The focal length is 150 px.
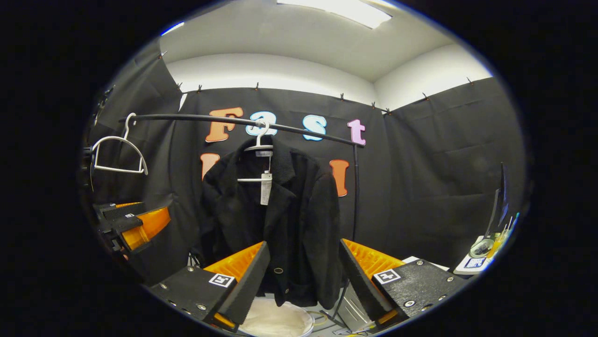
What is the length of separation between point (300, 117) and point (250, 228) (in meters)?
1.034

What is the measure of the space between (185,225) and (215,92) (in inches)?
51.48

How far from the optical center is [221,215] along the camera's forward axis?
363 mm

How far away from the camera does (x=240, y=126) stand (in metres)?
1.033

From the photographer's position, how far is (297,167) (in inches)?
14.27

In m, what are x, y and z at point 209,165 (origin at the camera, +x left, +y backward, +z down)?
(0.662, -0.950, -0.051)

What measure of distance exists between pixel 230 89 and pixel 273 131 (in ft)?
2.187

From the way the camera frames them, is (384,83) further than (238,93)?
Yes

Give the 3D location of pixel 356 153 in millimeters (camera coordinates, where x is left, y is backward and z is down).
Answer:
(-249, -621, -94)

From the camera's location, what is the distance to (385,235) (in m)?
1.160

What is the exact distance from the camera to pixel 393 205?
1.181m

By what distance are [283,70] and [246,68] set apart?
1.692 feet

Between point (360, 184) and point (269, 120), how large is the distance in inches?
37.11

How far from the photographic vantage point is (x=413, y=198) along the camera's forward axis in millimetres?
1004

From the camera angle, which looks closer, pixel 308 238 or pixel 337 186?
pixel 308 238

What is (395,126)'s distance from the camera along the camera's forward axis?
1222 mm

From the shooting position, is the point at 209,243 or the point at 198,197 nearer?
the point at 209,243

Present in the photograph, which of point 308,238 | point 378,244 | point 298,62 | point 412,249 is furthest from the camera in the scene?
point 298,62

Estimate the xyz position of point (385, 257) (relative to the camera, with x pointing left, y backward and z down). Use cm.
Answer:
(-7.1, -9.0, 8.1)

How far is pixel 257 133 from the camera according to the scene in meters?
1.053

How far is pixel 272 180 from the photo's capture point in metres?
0.350

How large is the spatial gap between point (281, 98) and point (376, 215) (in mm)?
1430

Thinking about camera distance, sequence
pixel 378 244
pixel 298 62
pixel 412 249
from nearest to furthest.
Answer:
pixel 412 249, pixel 378 244, pixel 298 62
